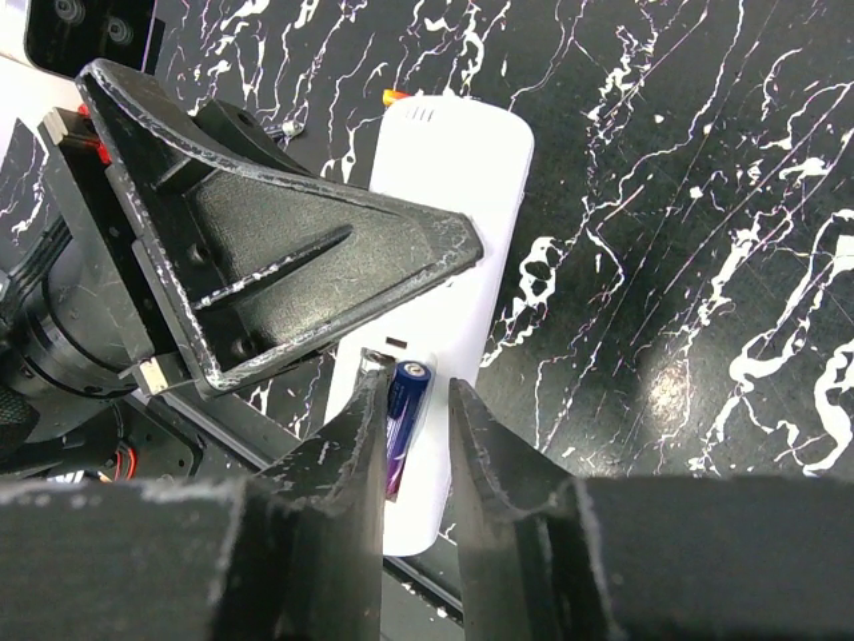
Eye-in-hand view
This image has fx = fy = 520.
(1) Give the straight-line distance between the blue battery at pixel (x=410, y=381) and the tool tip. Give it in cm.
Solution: 0.6
